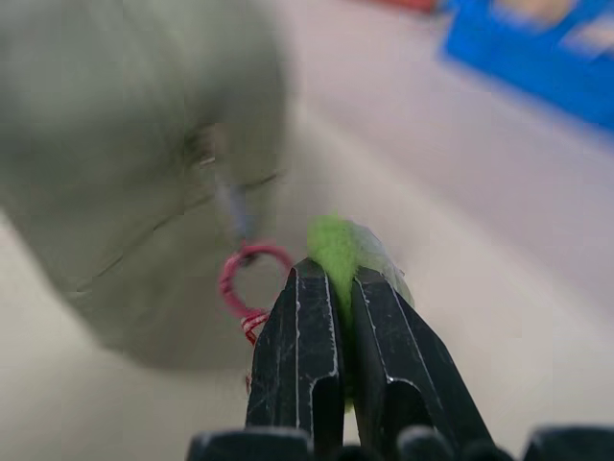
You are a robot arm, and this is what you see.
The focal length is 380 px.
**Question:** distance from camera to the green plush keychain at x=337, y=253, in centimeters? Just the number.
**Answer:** 8.6

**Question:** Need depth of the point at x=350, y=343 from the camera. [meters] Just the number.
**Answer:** 0.074

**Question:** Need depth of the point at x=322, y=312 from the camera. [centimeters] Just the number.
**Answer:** 6.9

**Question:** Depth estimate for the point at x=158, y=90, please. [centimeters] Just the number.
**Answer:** 9.8

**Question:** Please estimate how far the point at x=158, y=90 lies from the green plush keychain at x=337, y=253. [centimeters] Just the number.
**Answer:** 6.3

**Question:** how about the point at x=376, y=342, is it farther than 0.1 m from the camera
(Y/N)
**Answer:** N.

